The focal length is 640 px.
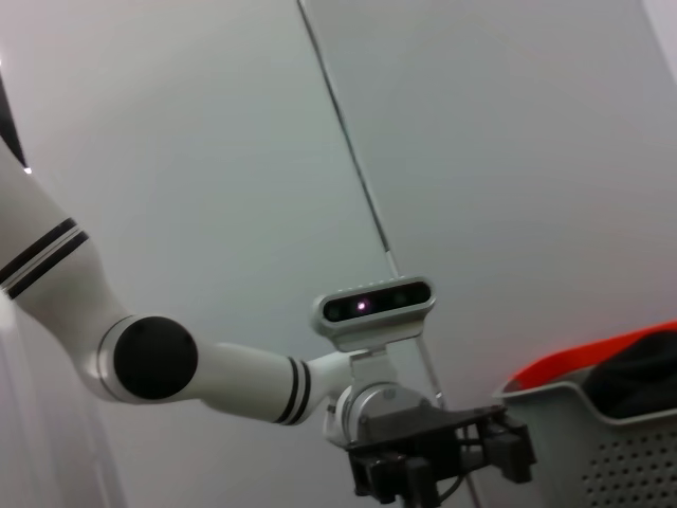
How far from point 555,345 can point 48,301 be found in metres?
0.554

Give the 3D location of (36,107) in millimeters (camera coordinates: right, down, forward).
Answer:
(-369, -178, 773)

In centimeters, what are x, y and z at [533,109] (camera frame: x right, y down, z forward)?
(22.8, -17.8, 78.2)

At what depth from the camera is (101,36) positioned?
779 mm

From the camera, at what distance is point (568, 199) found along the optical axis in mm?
771

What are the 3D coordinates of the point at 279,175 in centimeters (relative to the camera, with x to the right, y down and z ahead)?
(-7.8, -9.7, 76.5)

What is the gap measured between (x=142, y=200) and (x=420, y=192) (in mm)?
330

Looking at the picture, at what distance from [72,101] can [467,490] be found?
0.647 meters

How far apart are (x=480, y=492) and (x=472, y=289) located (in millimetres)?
229

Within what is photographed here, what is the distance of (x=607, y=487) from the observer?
0.498 m

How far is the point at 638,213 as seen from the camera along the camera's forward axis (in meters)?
0.772

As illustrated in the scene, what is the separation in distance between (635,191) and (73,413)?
2.319 feet

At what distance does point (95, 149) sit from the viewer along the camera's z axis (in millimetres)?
767

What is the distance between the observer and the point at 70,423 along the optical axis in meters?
0.737

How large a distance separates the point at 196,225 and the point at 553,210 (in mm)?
426

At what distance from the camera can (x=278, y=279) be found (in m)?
0.753

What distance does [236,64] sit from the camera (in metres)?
0.776

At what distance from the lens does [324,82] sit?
2.550 feet
